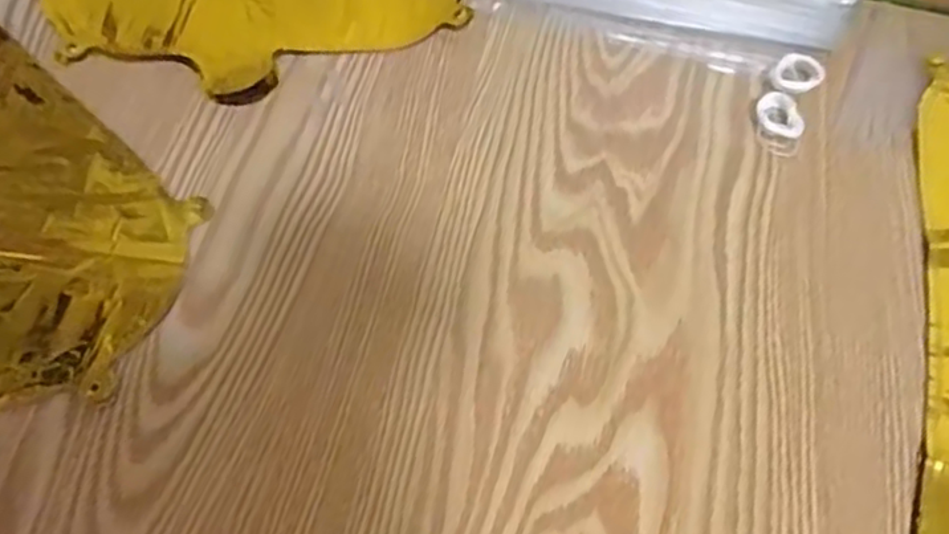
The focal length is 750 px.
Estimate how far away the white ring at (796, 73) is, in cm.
43.0
